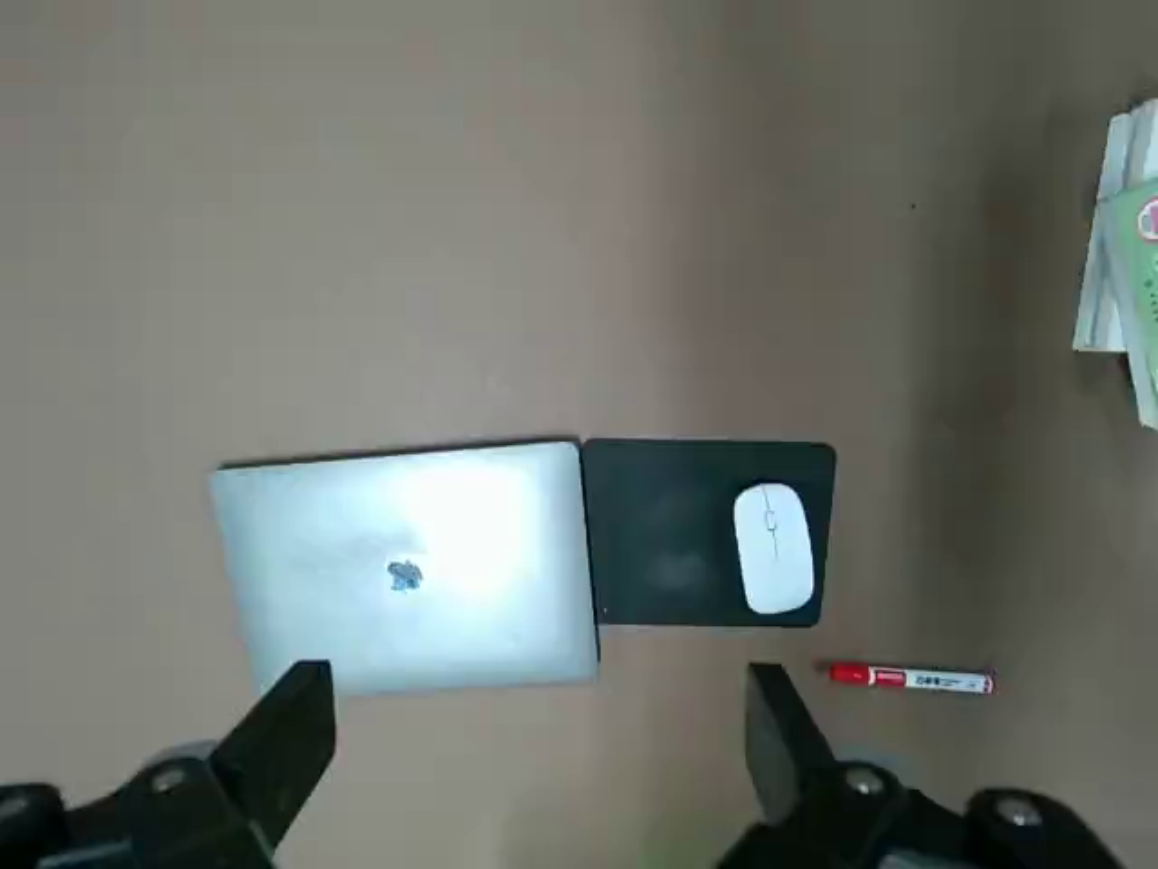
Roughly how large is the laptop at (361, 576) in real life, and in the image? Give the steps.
Physical span: about 30.4 cm
Endpoints: (235, 587), (586, 559)
Apparent span = sqrt((586 - 235)^2 + (587 - 559)^2) = 352 px
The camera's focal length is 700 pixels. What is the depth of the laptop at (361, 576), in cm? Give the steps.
Depth = focal length * physical span / apparent span = 700 * 30.4 / 352 = 60.5 cm
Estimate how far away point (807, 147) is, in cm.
52.5
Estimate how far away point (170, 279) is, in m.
0.55
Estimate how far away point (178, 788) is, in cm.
9.4
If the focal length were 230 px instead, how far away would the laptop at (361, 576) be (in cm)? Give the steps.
Depth = focal length * physical span / apparent span = 230 * 30.4 / 352 = 19.9 cm
